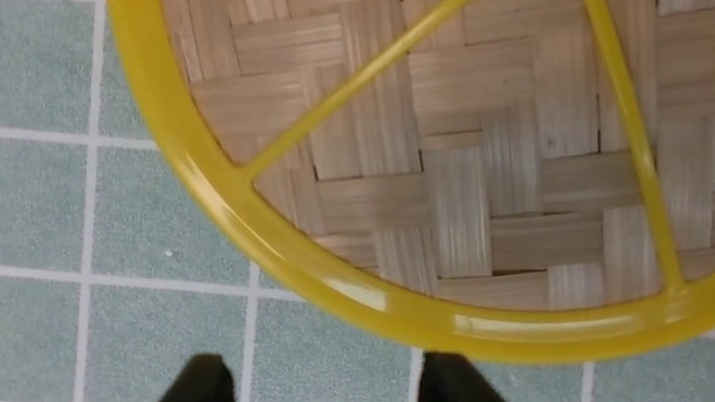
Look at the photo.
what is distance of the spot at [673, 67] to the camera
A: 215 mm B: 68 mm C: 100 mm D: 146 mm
A
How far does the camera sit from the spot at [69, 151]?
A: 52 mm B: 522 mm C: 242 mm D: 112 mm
C
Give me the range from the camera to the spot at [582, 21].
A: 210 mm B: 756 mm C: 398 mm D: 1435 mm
A
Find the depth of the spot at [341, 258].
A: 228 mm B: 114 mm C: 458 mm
A
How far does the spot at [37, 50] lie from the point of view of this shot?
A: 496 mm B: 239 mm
B
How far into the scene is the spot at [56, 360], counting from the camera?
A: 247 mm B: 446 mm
A
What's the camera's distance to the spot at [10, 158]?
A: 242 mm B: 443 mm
A
